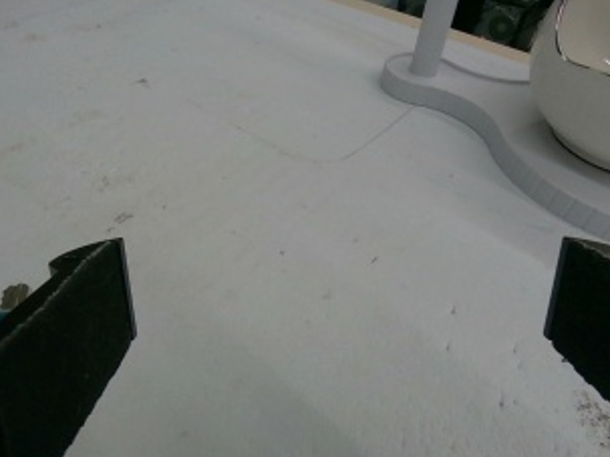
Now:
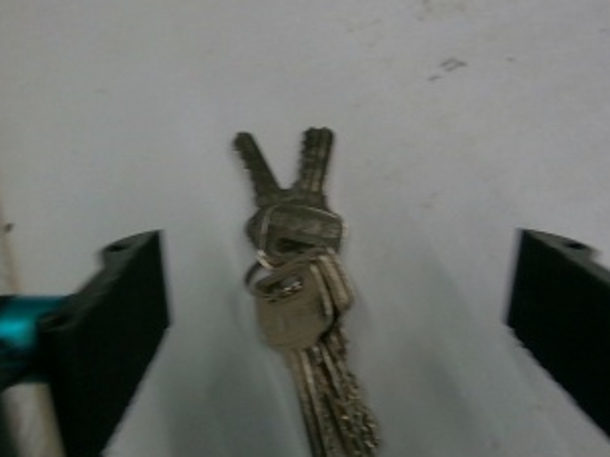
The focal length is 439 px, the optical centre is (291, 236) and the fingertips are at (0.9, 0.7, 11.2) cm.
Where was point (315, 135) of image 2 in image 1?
[11, 292]
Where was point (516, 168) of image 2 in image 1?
[168, 277]
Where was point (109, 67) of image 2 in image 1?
out of view
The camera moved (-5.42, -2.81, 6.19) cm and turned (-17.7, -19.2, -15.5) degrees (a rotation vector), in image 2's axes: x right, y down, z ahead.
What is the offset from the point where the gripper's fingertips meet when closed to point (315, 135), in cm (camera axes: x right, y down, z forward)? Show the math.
Match in image 1: (11, 292)
Lens distortion: small
Corrected for the turn = (11, 292) rotated by (17.7, 19.2, 15.5) degrees = (195, 107)
Parallax in x = 195 - 315 = -120 px
Pixels from centre = 195 - 291 = -96 px
Depth = (focal length * move right - pixels from centre * move ahead) / parallax = (439 * (-5.42) - (-96) * 6.19) / (-120) = (-2379.38 - (-594.24)) / (-120) = -1785.14 / (-120) = 14.9 cm
Right of the camera = (x - centre x) * depth / focal length = (315 - 291) * 14.9 / 439 = 0.8 cm
Down from the camera = (y - centre y) * depth / focal length = (135 - 236) * 14.9 / 439 = -3.4 cm
Offset = (right, down, depth) - fingertips = (0.8, -3.4, 14.9) - (0.9, 0.7, 11.2) = (-0.1, -4.1, 3.7) cm
Between the fingers? no
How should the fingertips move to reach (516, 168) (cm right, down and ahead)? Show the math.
Match in image 1: (168, 277)
Lens distortion: small
Corrected for the turn = (168, 277) rotated by (17.7, 19.2, 15.5) degrees = (329, 127)
Parallax in x = 329 - 516 = -187 px
Pixels from centre = 329 - 291 = 38 px
Depth = (focal length * move right - pixels from centre * move ahead) / parallax = (439 * (-5.42) - 38 * 6.19) / (-187) = (-2379.38 - 235.22) / (-187) = -2614.6 / (-187) = 14.0 cm
Right of the camera = (x - centre x) * depth / focal length = (516 - 291) * 14.0 / 439 = 7.2 cm
Down from the camera = (y - centre y) * depth / focal length = (168 - 236) * 14.0 / 439 = -2.2 cm
Offset = (right, down, depth) - fingertips = (7.2, -2.2, 14.0) - (0.9, 0.7, 11.2) = (6.3, -2.9, 2.8) cm
Between the fingers? no
